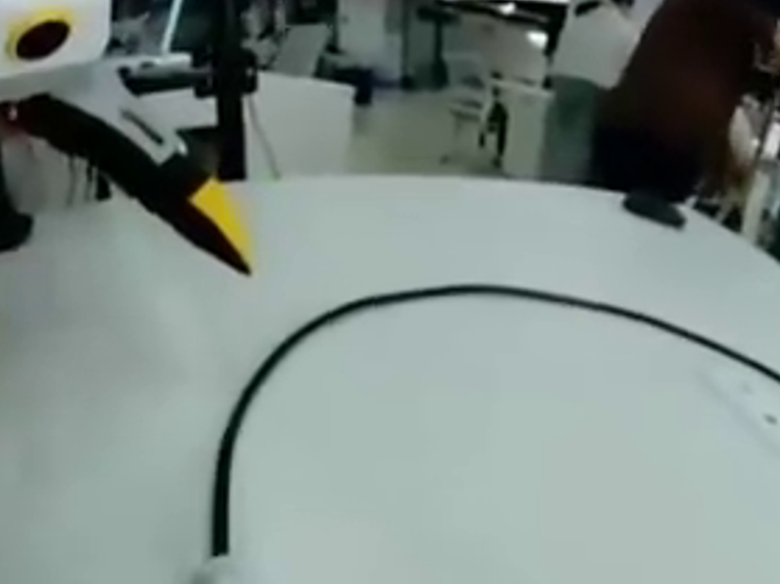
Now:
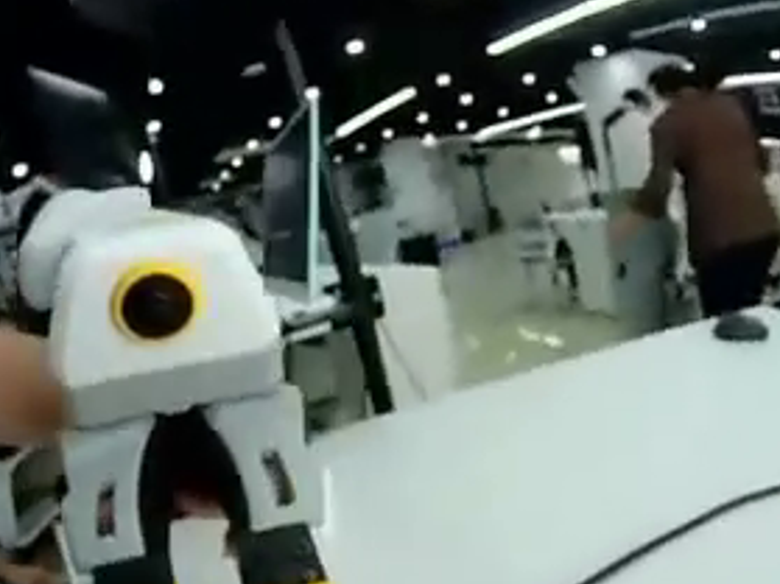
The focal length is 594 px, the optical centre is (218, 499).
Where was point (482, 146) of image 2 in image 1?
[448, 5]
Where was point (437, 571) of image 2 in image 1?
[218, 325]
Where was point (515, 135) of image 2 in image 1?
[487, 5]
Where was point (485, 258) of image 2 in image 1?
[416, 104]
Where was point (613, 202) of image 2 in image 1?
[564, 86]
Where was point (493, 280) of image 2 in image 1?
[417, 125]
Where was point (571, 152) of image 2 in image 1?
[540, 37]
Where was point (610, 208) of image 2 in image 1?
[559, 90]
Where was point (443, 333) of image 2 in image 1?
[339, 153]
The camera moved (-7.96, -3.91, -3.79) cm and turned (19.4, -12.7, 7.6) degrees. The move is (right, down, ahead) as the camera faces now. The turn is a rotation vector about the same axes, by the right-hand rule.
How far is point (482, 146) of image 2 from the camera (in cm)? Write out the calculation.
Same point in image 1: (448, 5)
Lens distortion: too large to triangulate
Estimated depth ~ 444.3 cm
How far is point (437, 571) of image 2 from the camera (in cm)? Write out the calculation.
Same point in image 1: (218, 325)
Lens distortion: too large to triangulate
Estimated depth ~ 39.0 cm
